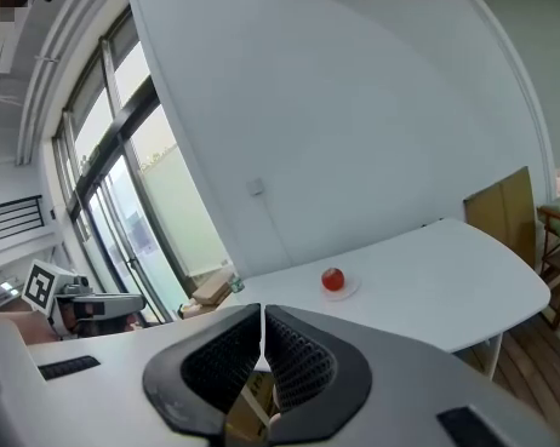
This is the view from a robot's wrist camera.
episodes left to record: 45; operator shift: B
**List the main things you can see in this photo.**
Gripper, table, red fruit, plate, windows, brown board, wall

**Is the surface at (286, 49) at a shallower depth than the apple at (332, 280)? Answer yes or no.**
No.

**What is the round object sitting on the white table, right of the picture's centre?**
It is a red fruit that looks like an apple or a tomato.

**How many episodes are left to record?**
45 episodes

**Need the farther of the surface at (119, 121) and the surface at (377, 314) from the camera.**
The surface at (119, 121).

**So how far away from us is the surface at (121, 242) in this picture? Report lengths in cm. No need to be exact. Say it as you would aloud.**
One hundred eighty-one centimetres.

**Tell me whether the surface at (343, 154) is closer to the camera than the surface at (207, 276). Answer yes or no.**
Yes.

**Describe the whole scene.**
A gripper with dark, ridged fingers reaches toward a white table standing against a plain white wall. A red, round fruit rests on a small plate on the table. Tall, dark-framed windows are on the left, and a brown board leans near the wall on the right.

